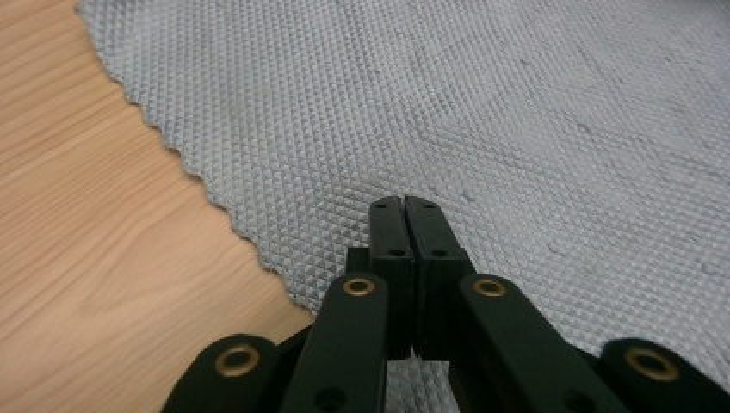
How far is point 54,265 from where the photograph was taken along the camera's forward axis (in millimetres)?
127

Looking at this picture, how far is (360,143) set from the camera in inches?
6.18

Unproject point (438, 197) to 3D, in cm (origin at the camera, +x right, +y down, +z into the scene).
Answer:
(3.0, -0.4, 15.2)

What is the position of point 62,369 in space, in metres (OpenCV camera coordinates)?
(-0.094, 0.050, 0.115)

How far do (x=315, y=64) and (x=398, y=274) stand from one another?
0.125 meters

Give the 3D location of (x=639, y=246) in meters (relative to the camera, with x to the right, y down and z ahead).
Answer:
(0.111, 0.016, 0.150)

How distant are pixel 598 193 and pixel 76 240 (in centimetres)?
20.4

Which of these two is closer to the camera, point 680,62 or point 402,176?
point 402,176

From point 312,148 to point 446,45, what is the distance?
89mm

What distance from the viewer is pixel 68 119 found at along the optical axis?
0.150m

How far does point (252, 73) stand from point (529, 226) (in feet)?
0.444

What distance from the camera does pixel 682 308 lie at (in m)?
0.128

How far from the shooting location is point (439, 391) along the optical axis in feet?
0.348

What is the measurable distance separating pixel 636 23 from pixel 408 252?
210 millimetres

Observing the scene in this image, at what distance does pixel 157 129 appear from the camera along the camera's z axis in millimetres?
152

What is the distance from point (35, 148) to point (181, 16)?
0.272 ft

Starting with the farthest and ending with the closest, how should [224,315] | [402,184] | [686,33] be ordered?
[686,33]
[402,184]
[224,315]

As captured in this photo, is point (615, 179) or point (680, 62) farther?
point (680, 62)

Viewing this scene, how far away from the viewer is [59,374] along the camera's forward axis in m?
0.114

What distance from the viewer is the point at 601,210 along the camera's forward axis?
0.155 metres

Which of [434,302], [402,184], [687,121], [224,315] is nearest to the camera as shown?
[434,302]

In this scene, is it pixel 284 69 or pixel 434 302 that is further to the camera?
pixel 284 69

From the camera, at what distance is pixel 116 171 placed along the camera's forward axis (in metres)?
0.143
